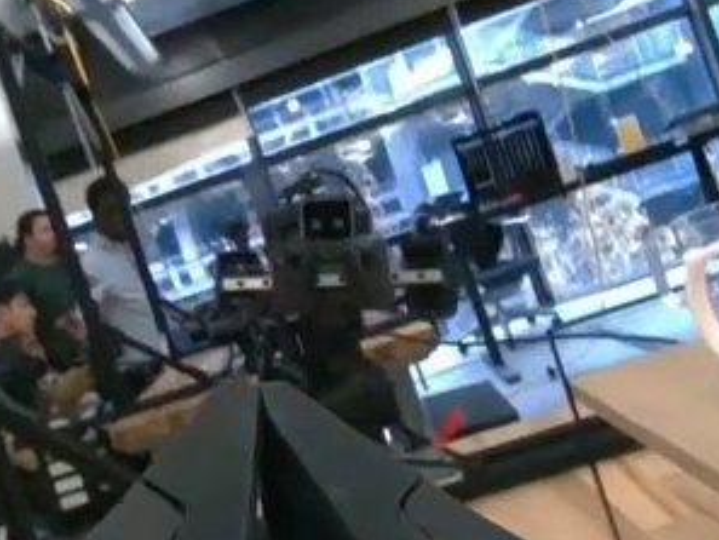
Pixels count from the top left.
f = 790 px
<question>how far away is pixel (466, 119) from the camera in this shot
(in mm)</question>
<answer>4321 millimeters.</answer>
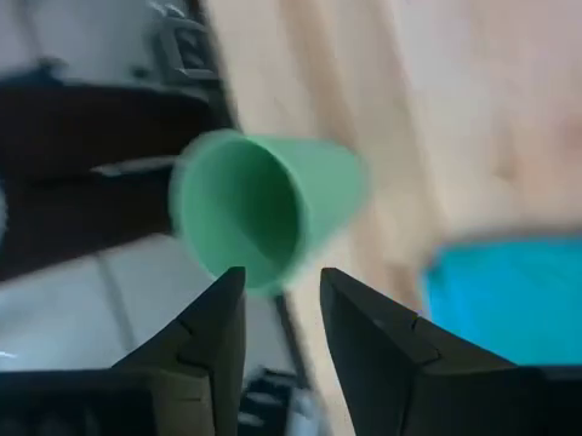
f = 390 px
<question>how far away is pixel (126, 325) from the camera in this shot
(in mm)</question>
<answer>1537 millimeters.</answer>
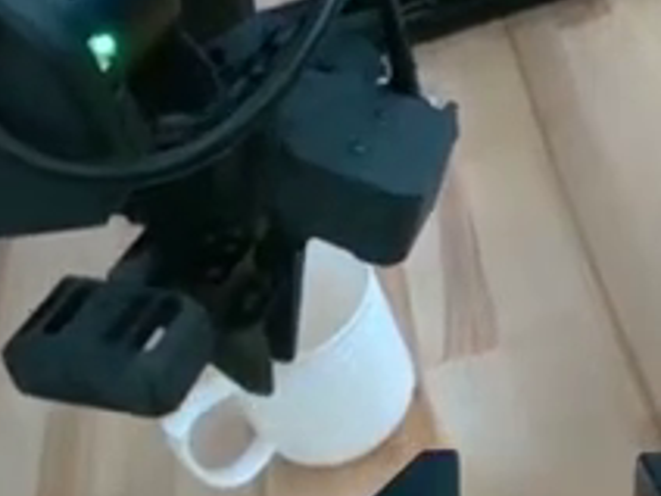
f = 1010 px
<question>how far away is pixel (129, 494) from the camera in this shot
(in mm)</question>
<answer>519 millimeters.</answer>
